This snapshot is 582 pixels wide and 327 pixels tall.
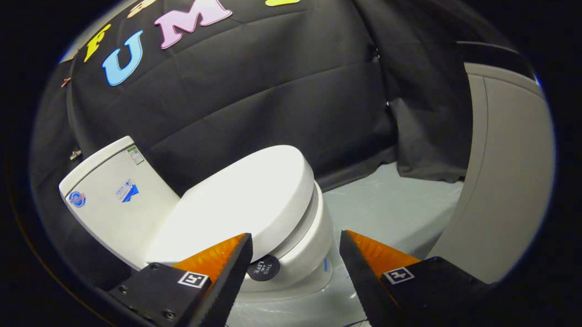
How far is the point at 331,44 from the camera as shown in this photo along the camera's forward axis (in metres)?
0.659

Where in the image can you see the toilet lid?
(247,199)

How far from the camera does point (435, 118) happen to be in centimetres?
62.6

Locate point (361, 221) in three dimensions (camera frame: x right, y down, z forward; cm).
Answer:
(30.9, 29.2, 71.7)

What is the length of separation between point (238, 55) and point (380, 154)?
3.157 ft

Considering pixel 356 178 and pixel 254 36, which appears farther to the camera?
pixel 356 178

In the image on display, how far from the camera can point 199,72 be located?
629 mm

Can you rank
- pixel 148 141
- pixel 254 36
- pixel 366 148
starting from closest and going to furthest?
pixel 254 36
pixel 148 141
pixel 366 148

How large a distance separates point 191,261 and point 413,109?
3.300 feet

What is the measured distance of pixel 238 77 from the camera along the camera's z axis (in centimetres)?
67.8

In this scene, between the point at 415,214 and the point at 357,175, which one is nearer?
the point at 415,214

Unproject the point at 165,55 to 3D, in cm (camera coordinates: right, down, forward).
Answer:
(-60.6, -58.8, 54.0)

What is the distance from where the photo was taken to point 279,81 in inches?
28.22

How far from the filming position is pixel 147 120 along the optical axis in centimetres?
66.2

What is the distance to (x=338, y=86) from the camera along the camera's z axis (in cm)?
76.3

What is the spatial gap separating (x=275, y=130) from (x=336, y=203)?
51.7cm

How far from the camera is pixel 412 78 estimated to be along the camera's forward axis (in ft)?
2.006

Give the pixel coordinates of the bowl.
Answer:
[305,257]

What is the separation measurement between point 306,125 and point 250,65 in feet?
1.359

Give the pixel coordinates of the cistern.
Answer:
[115, 199]
